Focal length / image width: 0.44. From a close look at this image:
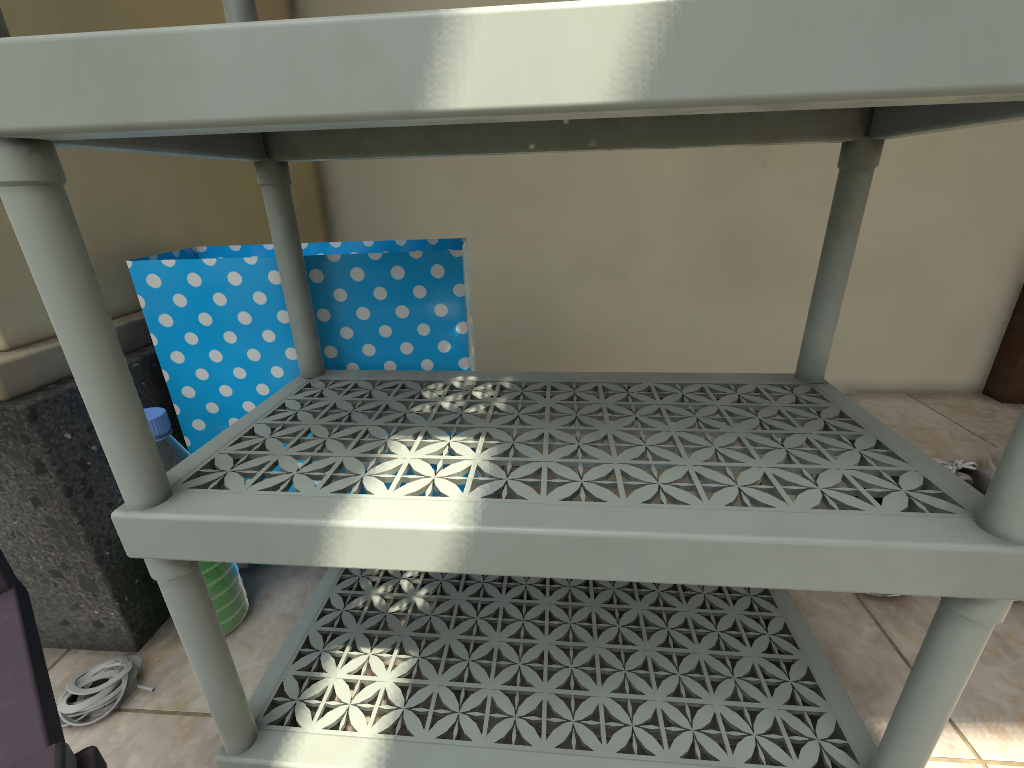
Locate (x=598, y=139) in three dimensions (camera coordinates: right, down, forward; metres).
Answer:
(0.062, -0.176, 0.342)

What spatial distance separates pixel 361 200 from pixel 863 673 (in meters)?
0.985

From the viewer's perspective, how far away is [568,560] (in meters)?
0.241

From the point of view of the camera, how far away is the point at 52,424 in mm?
384

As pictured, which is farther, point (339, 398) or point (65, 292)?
point (339, 398)

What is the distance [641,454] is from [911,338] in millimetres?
954

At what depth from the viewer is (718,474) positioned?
27.9 centimetres

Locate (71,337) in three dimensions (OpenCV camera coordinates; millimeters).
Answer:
(-205, -22, 221)

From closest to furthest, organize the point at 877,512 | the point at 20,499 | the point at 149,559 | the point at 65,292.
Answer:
1. the point at 65,292
2. the point at 877,512
3. the point at 149,559
4. the point at 20,499

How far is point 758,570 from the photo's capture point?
23.3cm

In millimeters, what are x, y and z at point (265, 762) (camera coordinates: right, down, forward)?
(-174, 268, 336)

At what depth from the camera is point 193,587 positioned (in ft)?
0.944

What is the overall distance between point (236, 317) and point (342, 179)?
1.822 ft

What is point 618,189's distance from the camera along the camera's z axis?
0.869 meters

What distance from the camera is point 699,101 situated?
0.161 meters

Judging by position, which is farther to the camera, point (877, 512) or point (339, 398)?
point (339, 398)

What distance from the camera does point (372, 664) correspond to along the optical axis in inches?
15.91

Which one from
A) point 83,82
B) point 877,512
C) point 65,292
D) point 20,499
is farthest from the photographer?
point 20,499

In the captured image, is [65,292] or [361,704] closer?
[65,292]

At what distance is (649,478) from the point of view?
0.907 feet

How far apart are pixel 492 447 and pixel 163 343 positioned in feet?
1.187

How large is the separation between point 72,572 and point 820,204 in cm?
115.2

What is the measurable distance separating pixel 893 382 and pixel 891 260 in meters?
0.254
